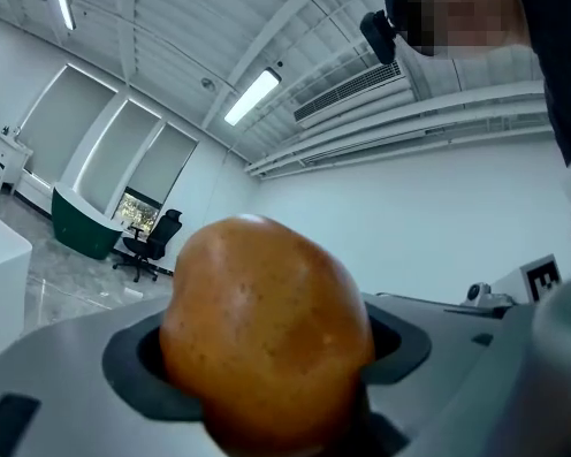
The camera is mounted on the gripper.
- Which one is less deep in the scene, pixel [362, 190] or pixel [363, 103]?
= pixel [363, 103]
- Camera-to-pixel [313, 184] range in m?
= 2.45
- Given pixel [150, 107] and pixel [353, 233], return the one closer to the camera.
= pixel [353, 233]
- Estimate how far pixel [353, 233] lies from pixel [362, 190] in the physical scene. Use m.
= 0.51
- What distance is pixel [359, 275] from the camera at in m?
= 1.49
- Can you tell how far pixel [288, 206] is from the camera in m?
= 2.65
- Distance from pixel [363, 103] to pixel [359, 275] in m?
= 1.62
